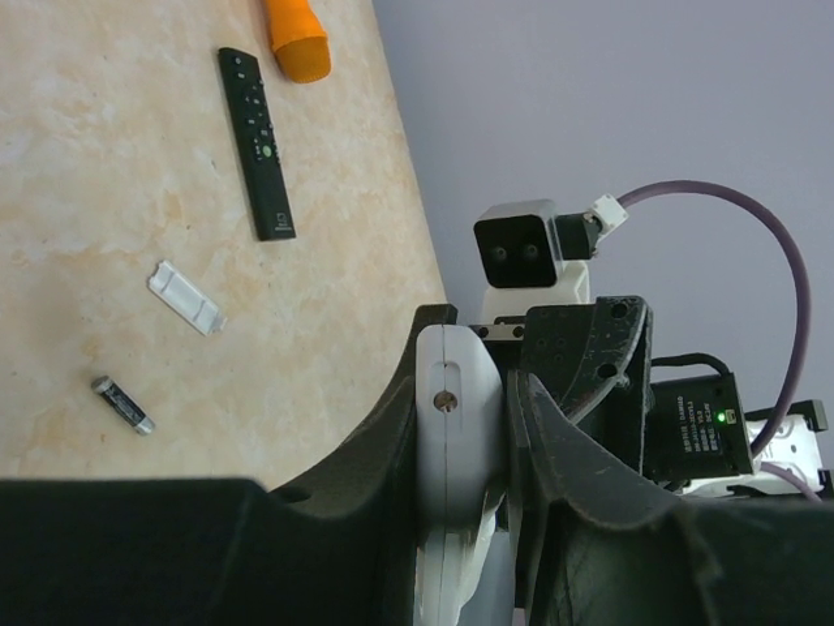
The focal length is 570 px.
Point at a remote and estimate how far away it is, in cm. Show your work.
Location: (239, 65)
Edges: (235, 50), (276, 239)
Size in pixels = sqrt((276 - 235)^2 + (239 - 50)^2) = 193 px
Real size ≈ 15.0 cm
Depth = focal length * real size / size in pixels = 570 * 15.0 / 193 = 44.3 cm
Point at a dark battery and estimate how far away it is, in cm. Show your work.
Location: (104, 387)
Edges: (96, 379), (150, 431)
Size in pixels = sqrt((150 - 96)^2 + (431 - 379)^2) = 75 px
Real size ≈ 4.2 cm
Depth = focal length * real size / size in pixels = 570 * 4.2 / 75 = 31.9 cm
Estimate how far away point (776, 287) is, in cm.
72.8
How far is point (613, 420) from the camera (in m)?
0.235
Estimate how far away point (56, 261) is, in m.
0.300
